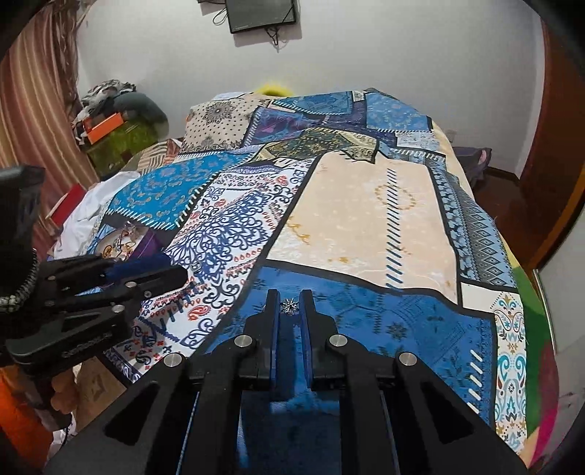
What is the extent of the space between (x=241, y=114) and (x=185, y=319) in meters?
0.61

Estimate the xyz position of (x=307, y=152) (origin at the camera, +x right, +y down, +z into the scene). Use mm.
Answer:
(41, -166, 397)

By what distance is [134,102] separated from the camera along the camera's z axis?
1097 mm

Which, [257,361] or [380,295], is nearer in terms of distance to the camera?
[257,361]

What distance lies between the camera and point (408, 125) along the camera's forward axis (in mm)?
506

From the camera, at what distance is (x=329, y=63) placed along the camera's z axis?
1.02 meters

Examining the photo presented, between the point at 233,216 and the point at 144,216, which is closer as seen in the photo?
the point at 233,216

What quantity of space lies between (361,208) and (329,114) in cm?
53.7

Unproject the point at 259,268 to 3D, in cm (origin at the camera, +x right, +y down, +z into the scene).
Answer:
(-1.9, 2.1, 17.1)

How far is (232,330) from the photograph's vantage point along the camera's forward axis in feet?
0.43

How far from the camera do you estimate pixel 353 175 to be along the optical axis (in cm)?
26.9

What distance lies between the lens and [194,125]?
0.59 m

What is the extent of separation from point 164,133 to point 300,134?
64.13 inches

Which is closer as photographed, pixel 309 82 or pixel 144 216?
pixel 144 216

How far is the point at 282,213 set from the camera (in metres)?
0.22

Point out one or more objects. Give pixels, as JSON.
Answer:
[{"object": "dark screen", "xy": [260, 14]}]

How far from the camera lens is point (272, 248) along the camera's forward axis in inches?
7.23
